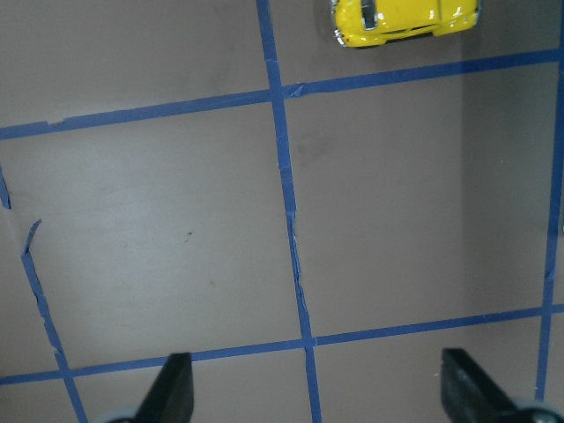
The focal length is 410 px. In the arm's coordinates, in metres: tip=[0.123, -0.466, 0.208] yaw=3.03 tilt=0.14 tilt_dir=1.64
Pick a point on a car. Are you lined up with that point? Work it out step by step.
Car: pixel (365, 24)
Spot straight below the gripper: (292, 220)
Gap right in the picture ≈ 0.053 m
Gap up in the picture ≈ 0.155 m
Picture right, in the arm's axes = (cos(yaw), sin(yaw)) = (cos(3.03), sin(3.03)) = (-0.994, 0.111)
Picture up, in the arm's axes = (-sin(yaw), cos(yaw)) = (-0.111, -0.994)
Move = gap right · picture right + gap up · picture up = 0.053 · (-0.994, 0.111) + 0.155 · (-0.111, -0.994) = (-0.070, -0.148) m
New position = tip + move = (0.123, -0.466) + (-0.070, -0.148) = (0.053, -0.614) m
Length of the move = √((-0.070)² + (-0.148)²) = 0.164 m
Lined up (within 0.02 m)? 0.164 ≥ 0.02, so no
